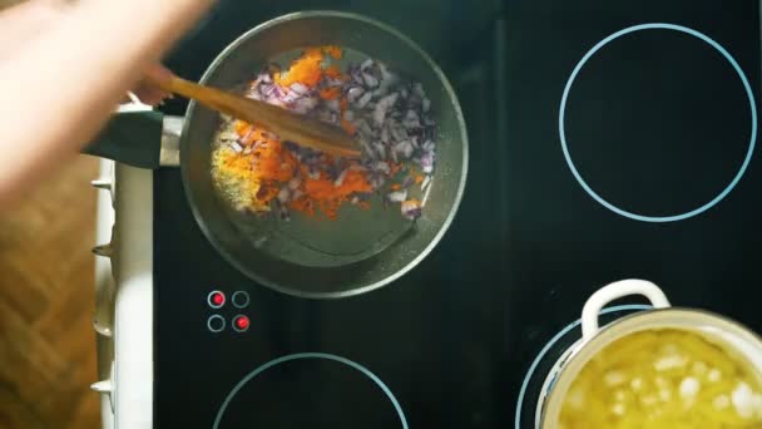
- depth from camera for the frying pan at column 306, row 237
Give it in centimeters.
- 89.1 cm
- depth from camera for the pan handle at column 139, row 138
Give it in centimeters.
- 82.8 cm
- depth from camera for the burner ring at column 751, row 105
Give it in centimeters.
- 90.4 cm
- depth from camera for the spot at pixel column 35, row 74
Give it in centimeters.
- 68.3 cm
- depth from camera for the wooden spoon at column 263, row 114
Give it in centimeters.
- 84.4 cm
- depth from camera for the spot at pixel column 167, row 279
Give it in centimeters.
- 86.0 cm
